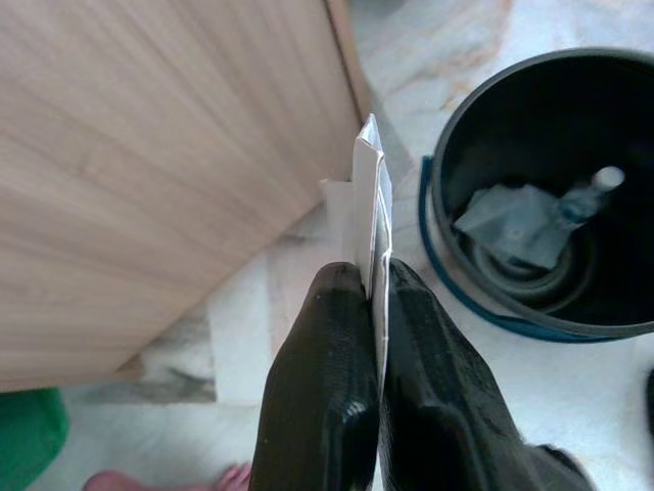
**How much further from the camera does point (513, 248) appear to be than point (271, 102) in inches?**
~8.1 inches.

**Does point (208, 94) lie beyond 20 inches of the camera?**
Nope.

**For this image, determine the depth of point (557, 57). Report lengths in inches.**
~16.0 inches.

